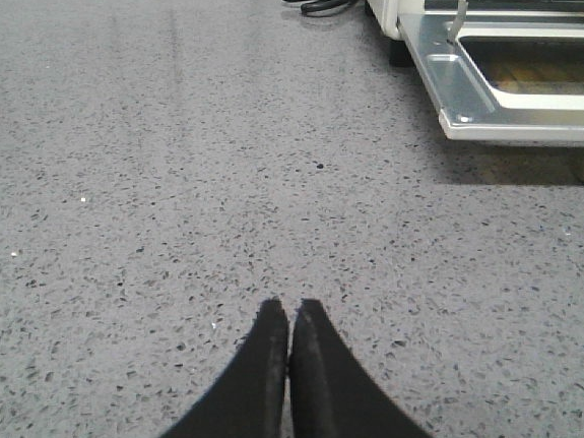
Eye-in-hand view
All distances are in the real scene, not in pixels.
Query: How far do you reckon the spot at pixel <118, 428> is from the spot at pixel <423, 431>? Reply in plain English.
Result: Estimated: 10.8 cm.
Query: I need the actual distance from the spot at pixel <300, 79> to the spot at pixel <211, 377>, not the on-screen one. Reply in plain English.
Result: Roughly 25.1 cm in a straight line.
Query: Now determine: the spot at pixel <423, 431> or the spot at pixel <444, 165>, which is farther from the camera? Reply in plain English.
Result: The spot at pixel <444, 165> sits farther back.
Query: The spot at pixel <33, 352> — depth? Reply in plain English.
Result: Roughly 16.8 cm from the viewpoint.
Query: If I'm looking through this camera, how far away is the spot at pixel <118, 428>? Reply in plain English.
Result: I'd estimate 14.8 cm.
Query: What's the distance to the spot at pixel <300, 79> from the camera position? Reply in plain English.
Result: I'd estimate 35.9 cm.
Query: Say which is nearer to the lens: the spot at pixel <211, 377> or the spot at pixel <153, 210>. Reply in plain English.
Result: It's the spot at pixel <211, 377>.
